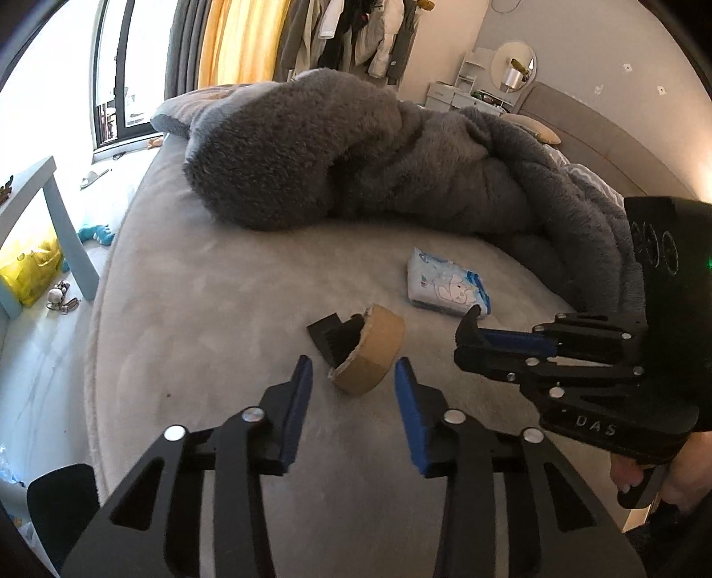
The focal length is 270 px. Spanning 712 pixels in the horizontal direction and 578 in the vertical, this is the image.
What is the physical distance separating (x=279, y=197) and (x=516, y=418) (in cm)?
23.1

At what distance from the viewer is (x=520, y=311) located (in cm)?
24.3

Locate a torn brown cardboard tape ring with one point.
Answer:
[369,351]

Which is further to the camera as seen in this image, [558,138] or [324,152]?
[558,138]

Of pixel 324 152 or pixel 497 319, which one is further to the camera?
pixel 497 319

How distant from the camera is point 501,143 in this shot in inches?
10.94

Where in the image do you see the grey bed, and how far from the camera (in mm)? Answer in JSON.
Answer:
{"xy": [200, 311], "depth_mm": 147}

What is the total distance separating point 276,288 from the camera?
0.583 ft

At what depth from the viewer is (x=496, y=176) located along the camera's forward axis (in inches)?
10.88

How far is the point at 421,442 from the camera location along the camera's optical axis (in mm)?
70

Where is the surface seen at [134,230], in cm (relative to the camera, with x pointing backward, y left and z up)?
(-18.8, 20.4, 6.1)

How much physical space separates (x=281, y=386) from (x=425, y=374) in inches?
3.98

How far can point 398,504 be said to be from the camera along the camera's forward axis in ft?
0.324

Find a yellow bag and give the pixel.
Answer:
(31, 266)

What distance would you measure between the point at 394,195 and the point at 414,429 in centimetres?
18.8

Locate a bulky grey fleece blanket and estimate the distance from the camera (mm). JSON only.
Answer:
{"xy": [357, 152], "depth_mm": 195}

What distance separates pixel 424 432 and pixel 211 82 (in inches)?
72.33

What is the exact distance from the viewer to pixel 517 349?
13.5 centimetres

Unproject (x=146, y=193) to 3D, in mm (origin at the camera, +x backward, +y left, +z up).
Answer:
(-237, 245, 121)

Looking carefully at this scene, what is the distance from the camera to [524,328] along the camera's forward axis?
8.84 inches

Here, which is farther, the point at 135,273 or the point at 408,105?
the point at 408,105
